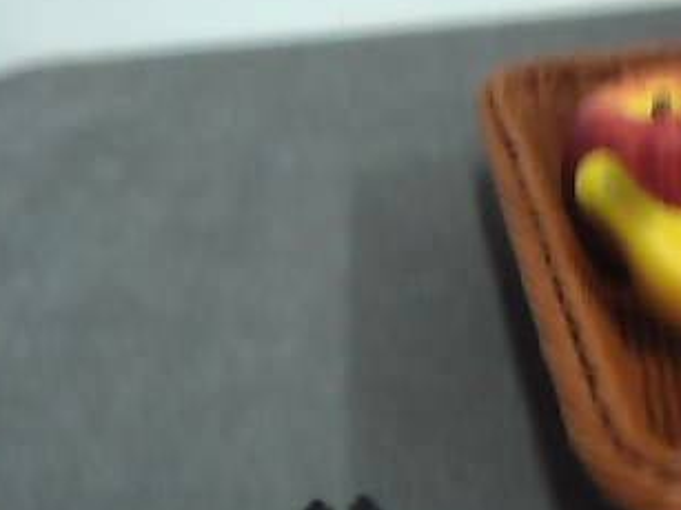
Query: Between point (249, 200) and point (358, 83), which is nearer the lens?
Result: point (249, 200)
Query: Assess if point (382, 218) is at a larger distance from the camera than point (196, 495).
Result: yes
Query: Find the depth of point (555, 380). Use inches.
Result: about 10 inches
Query: Give me the depth of point (12, 409). Use inches.
Result: about 14 inches
Query: Is distance camera to point (580, 189) smaller than 16 inches?
Result: yes
